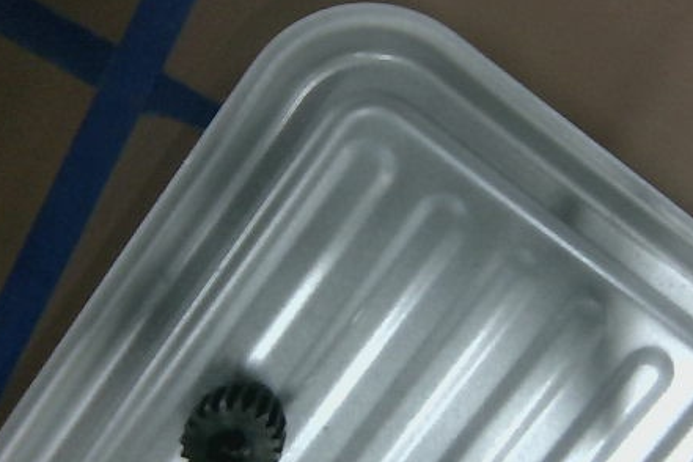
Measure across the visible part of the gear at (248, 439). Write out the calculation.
True size ≈ 2.1 cm
Edges: (189, 419), (281, 450)
Size in pixels = √((281 - 189)² + (450 - 419)²) = 97 px
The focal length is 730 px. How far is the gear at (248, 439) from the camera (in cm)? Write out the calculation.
Distance = focal length · true size / size in pixels = 730 · 2.1 / 97 = 15.8 cm
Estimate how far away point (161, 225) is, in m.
0.154
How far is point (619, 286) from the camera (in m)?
0.168
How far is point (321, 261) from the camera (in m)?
0.163
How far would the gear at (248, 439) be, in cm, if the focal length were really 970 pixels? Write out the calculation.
Distance = focal length · true size / size in pixels = 970 · 2.1 / 97 = 21.0 cm
